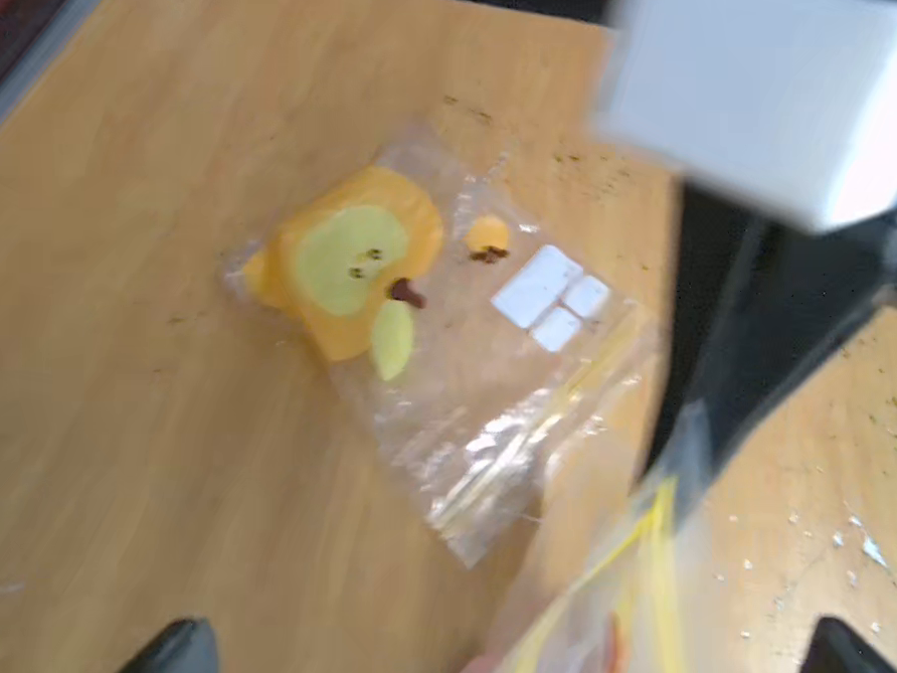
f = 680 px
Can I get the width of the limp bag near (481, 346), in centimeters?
The real-world width of the limp bag near (481, 346) is close to 19.5 centimeters.
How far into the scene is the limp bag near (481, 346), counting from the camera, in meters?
The distance between the lens and the limp bag near (481, 346) is 0.396 meters.
